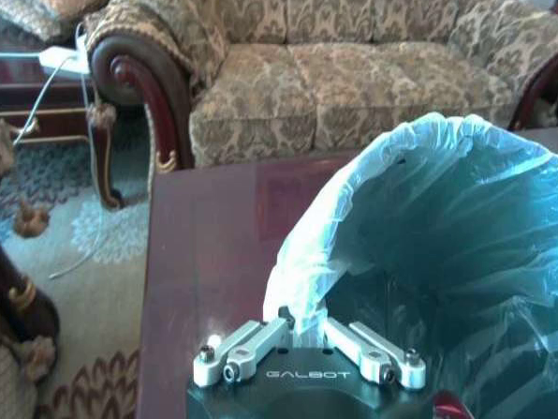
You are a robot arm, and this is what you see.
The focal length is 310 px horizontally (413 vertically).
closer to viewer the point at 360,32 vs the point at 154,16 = The point at 154,16.
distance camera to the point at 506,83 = 5.0 feet.
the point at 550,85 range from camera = 5.1 feet.
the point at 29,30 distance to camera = 4.3 feet.
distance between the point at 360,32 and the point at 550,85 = 3.3 feet.
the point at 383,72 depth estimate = 4.8 feet.
